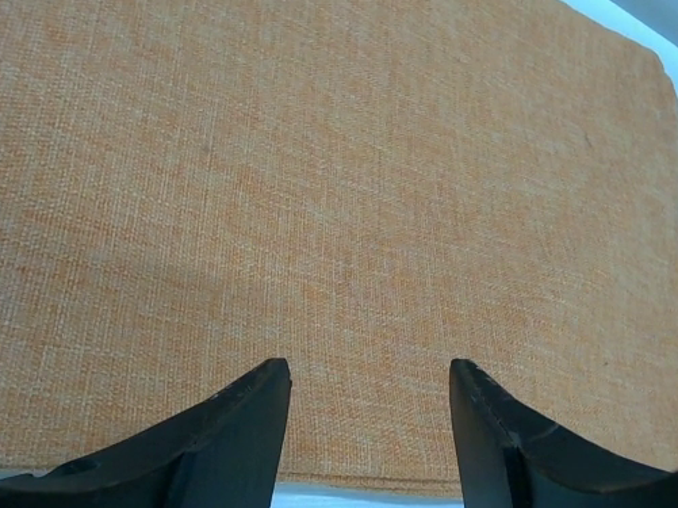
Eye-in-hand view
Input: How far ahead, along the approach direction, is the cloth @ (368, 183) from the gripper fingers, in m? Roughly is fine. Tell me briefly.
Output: It's 0.15 m.
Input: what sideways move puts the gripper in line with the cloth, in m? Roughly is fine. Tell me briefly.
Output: About 0.01 m left.
